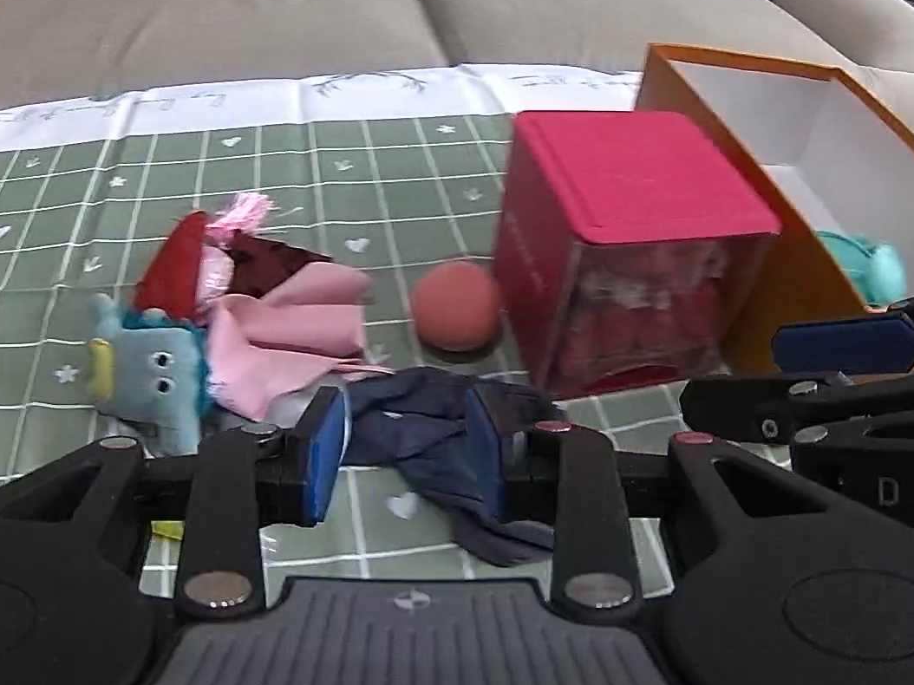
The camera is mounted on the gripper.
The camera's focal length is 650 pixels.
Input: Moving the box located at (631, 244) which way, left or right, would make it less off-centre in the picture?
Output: Left
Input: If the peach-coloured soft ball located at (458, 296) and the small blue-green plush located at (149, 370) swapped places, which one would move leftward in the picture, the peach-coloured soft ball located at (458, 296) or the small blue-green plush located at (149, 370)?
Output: The peach-coloured soft ball
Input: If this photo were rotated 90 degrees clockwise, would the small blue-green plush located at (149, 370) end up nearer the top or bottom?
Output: Top
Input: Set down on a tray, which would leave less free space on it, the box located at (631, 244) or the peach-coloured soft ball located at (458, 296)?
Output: The box
